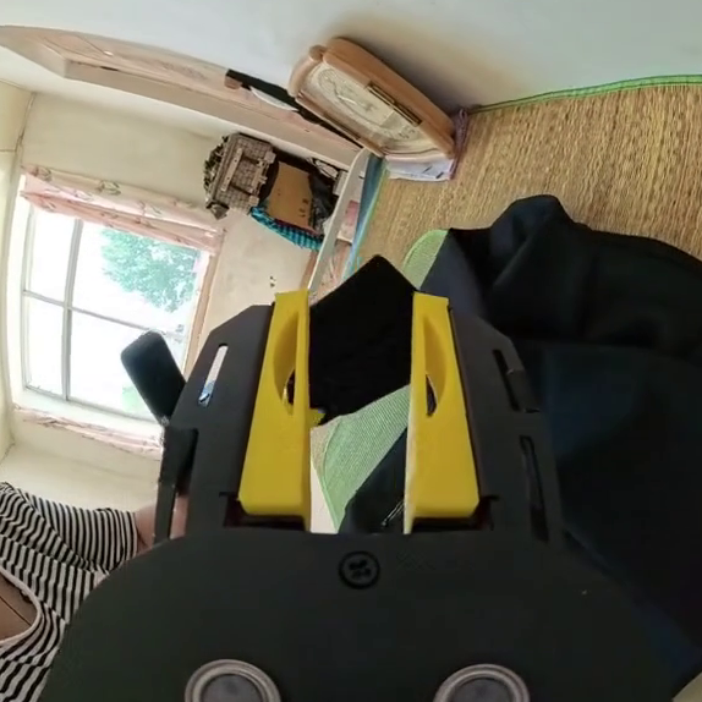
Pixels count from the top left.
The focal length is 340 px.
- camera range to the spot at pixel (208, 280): 9.8ft
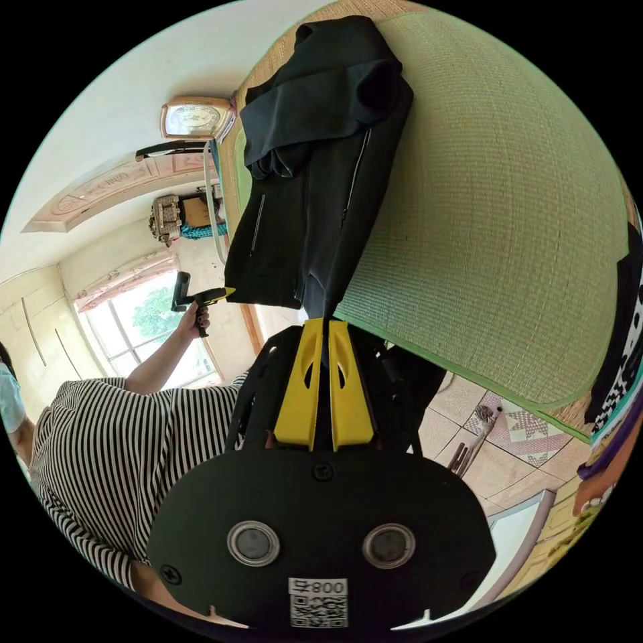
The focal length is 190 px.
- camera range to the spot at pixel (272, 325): 9.3ft
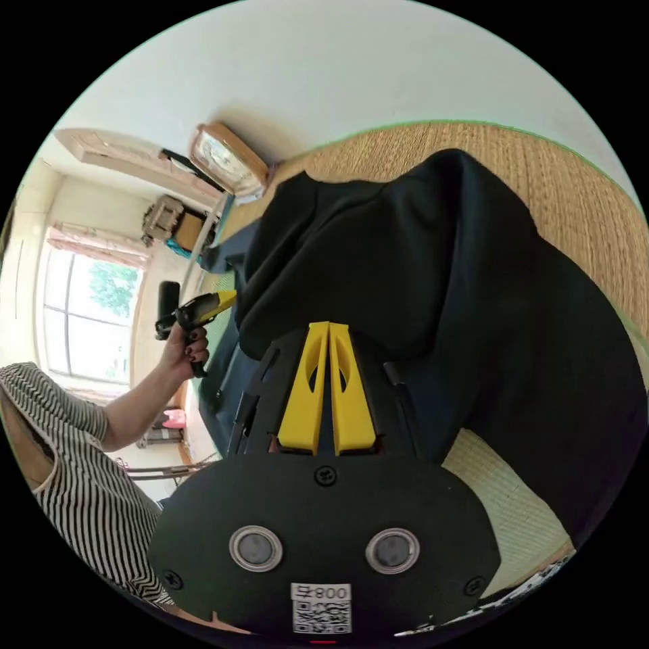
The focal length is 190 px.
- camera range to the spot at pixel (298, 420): 0.2ft
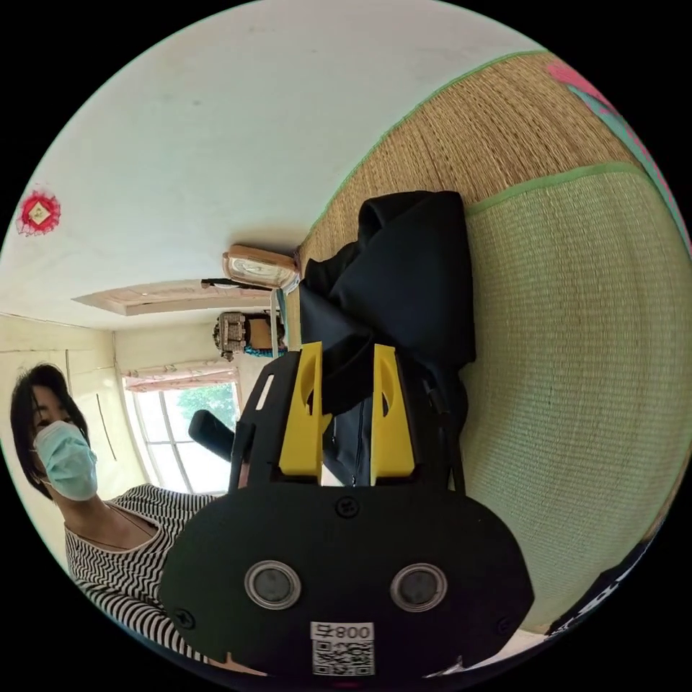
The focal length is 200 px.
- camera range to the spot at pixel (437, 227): 0.7ft
